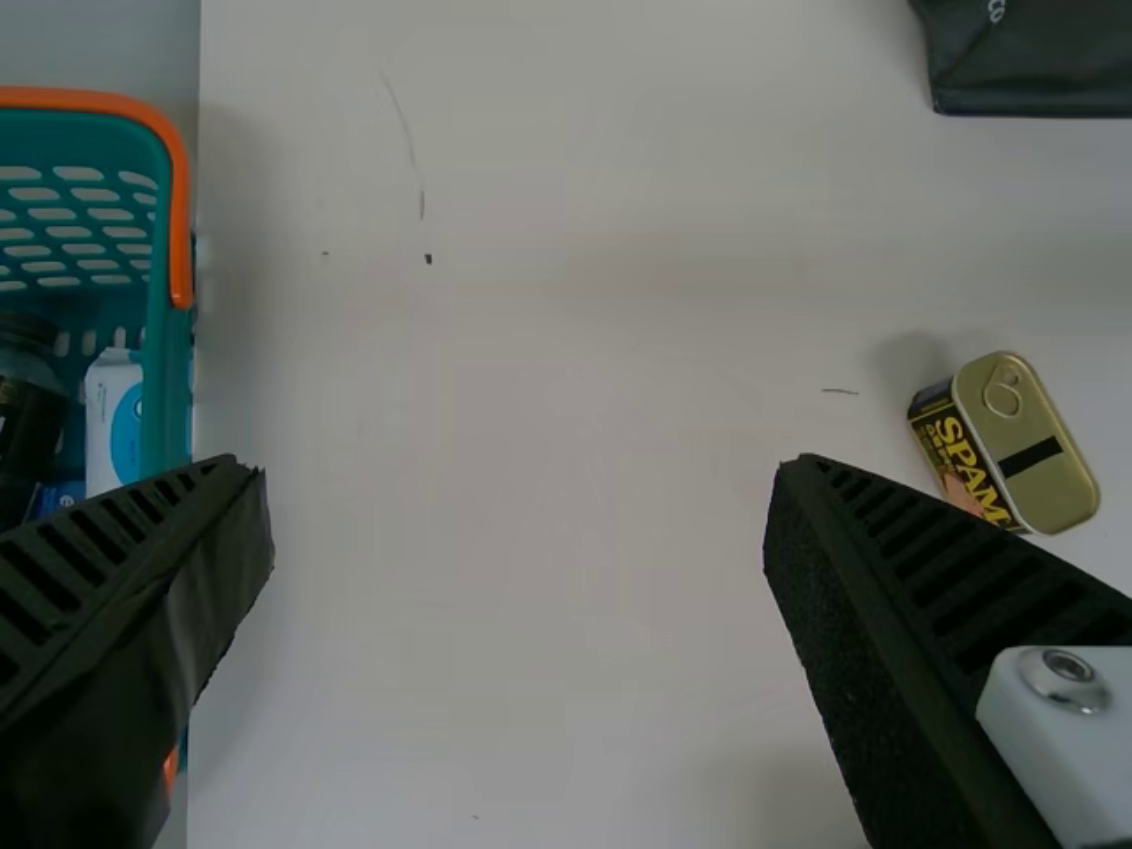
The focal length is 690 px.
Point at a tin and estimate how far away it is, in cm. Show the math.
Pixel: (1026, 443)
Edge pixels: (957, 373), (1050, 535)
Size in pixels = √((1050 - 957)² + (535 - 373)²) = 187 px
True size ≈ 9.8 cm
Depth = focal length · true size / size in pixels = 690 · 9.8 / 187 = 36.2 cm
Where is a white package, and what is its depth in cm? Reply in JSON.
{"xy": [114, 421], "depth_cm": 44.0}
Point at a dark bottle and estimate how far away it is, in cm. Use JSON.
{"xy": [25, 416], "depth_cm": 43.0}
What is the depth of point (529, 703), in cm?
35.2
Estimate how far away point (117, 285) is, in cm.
48.9
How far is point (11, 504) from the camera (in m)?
0.43
